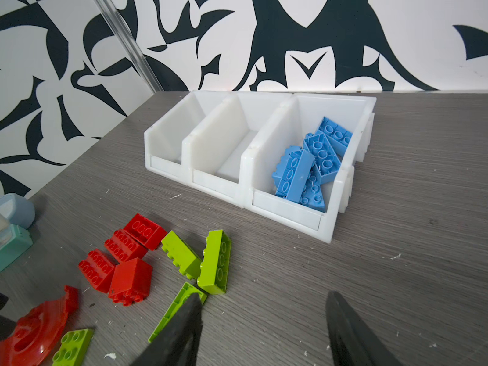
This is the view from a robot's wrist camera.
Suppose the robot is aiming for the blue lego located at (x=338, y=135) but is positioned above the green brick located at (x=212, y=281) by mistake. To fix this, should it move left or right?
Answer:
Right
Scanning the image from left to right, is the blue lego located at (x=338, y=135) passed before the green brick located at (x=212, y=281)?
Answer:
No
